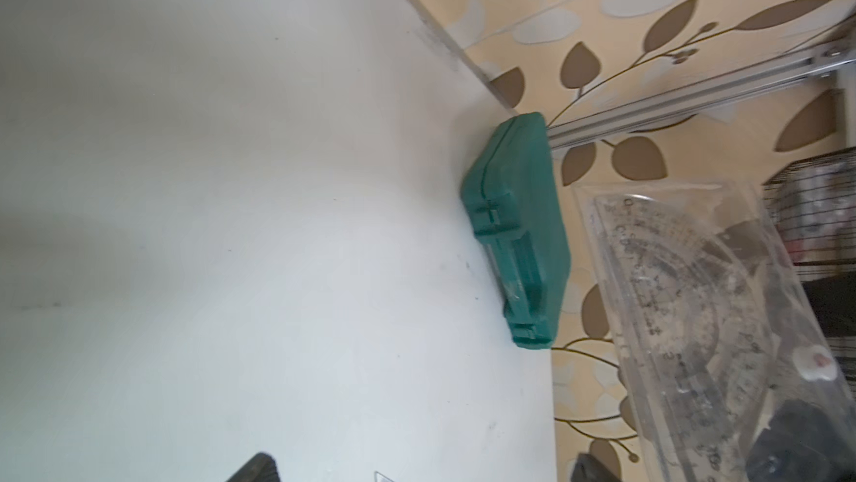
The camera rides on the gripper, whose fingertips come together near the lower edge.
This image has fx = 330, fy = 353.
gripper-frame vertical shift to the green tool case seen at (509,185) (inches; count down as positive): -1
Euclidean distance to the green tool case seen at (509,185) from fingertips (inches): 11
